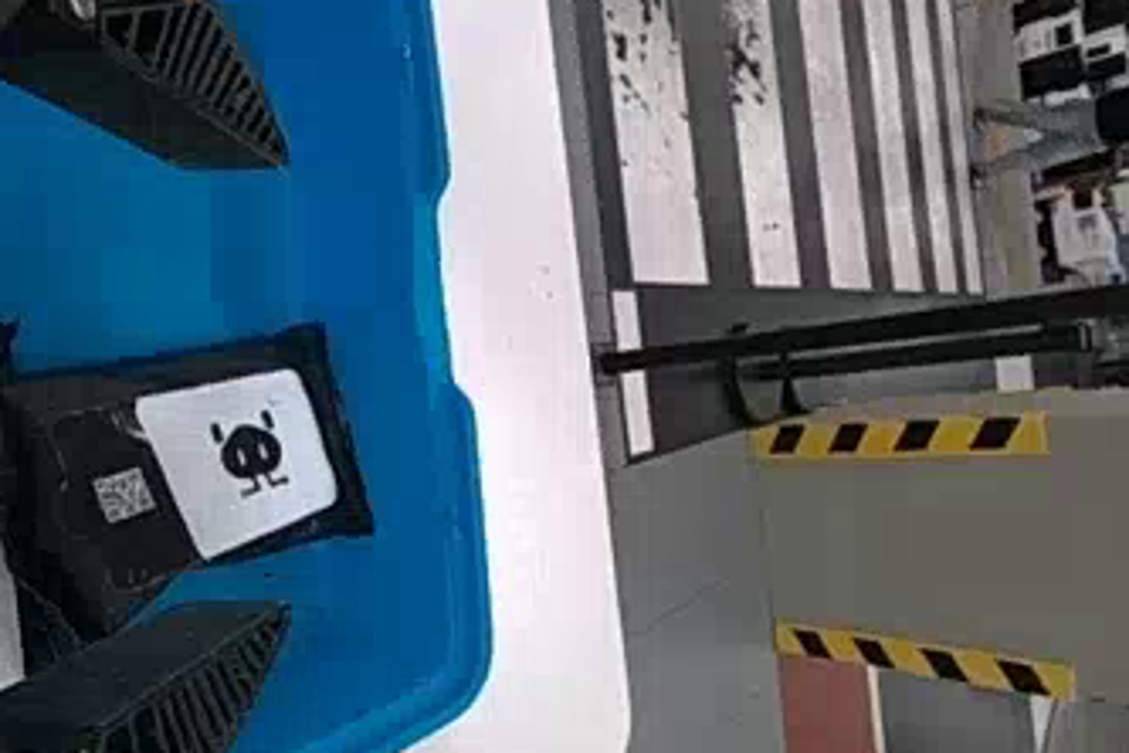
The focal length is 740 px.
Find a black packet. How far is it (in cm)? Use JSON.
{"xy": [113, 507], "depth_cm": 21.7}
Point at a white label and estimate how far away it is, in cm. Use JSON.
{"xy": [232, 429], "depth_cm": 25.5}
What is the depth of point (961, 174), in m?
5.01
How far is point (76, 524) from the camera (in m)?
0.21
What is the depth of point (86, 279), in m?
0.25
